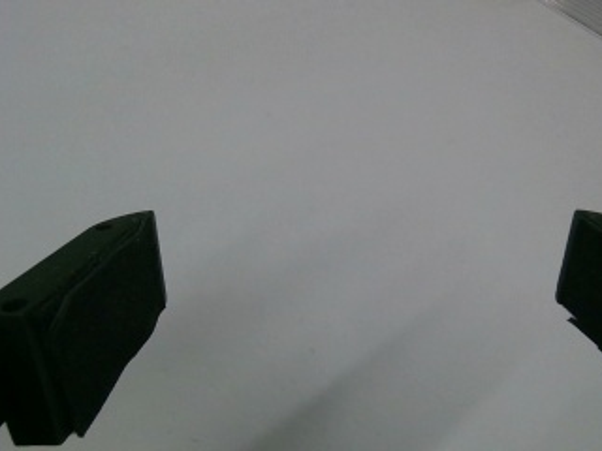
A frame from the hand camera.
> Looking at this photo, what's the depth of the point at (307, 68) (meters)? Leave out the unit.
0.275
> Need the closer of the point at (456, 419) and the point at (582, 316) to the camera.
point at (582, 316)
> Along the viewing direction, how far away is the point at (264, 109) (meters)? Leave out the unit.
0.248
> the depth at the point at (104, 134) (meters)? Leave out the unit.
0.224
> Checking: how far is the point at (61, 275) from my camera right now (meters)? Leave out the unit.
0.069
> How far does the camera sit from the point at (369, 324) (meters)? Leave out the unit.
0.176
